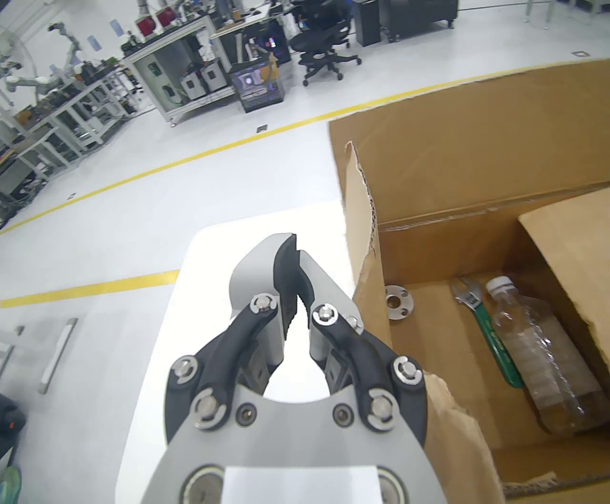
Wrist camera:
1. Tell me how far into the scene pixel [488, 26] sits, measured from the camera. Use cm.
228.1
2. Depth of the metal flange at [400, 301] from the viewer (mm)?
354
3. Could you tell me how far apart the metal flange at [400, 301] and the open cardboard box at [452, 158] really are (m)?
0.216
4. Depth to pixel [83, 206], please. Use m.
2.409
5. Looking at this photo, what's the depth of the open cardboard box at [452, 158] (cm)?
22.1
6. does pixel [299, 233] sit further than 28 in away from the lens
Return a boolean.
false
